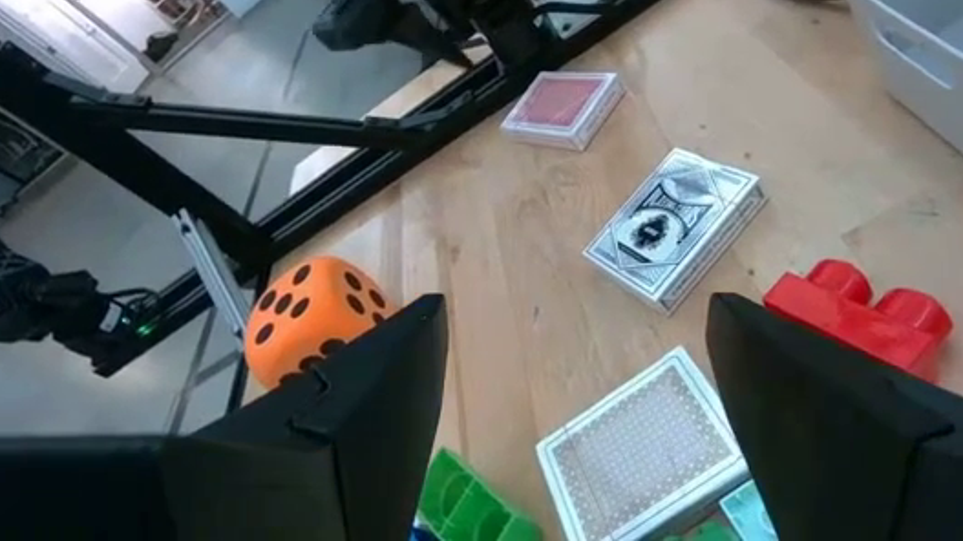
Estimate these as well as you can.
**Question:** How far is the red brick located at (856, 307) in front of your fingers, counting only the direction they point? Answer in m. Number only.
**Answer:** 0.113

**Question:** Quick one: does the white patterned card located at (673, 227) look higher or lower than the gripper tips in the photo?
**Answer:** Higher

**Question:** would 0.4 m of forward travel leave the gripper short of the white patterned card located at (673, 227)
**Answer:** No

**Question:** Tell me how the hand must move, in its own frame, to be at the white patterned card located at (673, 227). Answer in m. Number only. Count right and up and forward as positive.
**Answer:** (+0.075, -0.068, +0.212)

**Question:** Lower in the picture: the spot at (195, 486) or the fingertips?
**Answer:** The spot at (195, 486)

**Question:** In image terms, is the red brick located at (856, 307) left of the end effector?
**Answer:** No

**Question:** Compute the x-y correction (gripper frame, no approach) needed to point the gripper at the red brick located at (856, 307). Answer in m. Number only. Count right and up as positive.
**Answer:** (+0.125, -0.063)

